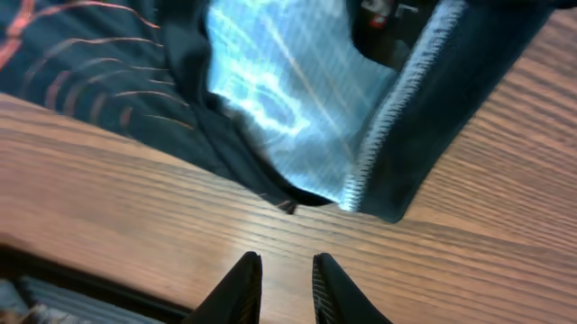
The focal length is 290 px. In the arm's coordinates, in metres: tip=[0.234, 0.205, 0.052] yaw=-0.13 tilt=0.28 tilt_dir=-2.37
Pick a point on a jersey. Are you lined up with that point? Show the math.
Jersey: pixel (99, 62)
Going straight down, the gripper lands at: (307, 163)
Offset right in the picture: about -0.098 m
Offset up in the picture: about 0.042 m
Picture right, in the arm's axes = (cos(yaw), sin(yaw)) = (cos(-0.13), sin(-0.13)) = (0.992, -0.130)
Picture up, in the arm's axes = (-sin(yaw), cos(yaw)) = (0.130, 0.992)
Move = offset right * picture right + offset up * picture up = -0.098 * (0.992, -0.130) + 0.042 * (0.130, 0.992) = (-0.092, 0.054) m
Goal = tip + move = (0.234, 0.205) + (-0.092, 0.054) = (0.142, 0.259) m
Length of the move = sqrt((-0.092)^2 + 0.054^2) = 0.107 m
Lined up (within 0.02 m)? 0.107 >= 0.02, so no
